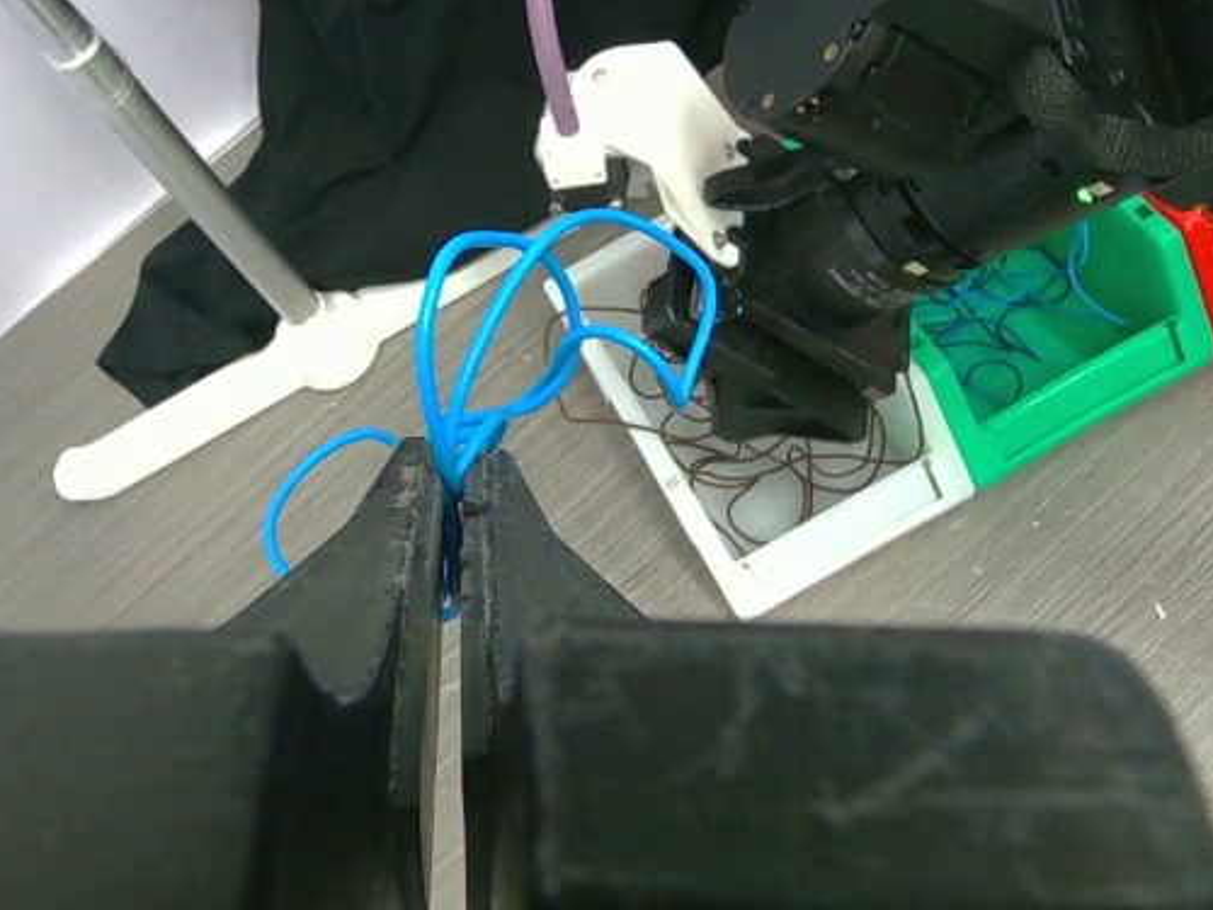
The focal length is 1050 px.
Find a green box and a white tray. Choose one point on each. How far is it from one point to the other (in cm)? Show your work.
Green box: at (1102, 365), depth: about 45.5 cm
White tray: at (874, 515), depth: about 46.3 cm
Offset across the image: about 11.8 cm
Depth offset = 46.3 - 45.5 = 0.8 cm
Total distance = sqrt(offset across the image^2 + depth offset^2) = sqrt(11.8^2 + 0.8^2) = 11.8 cm
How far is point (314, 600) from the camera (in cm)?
8.7
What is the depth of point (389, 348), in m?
0.630
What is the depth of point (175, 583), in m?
0.606
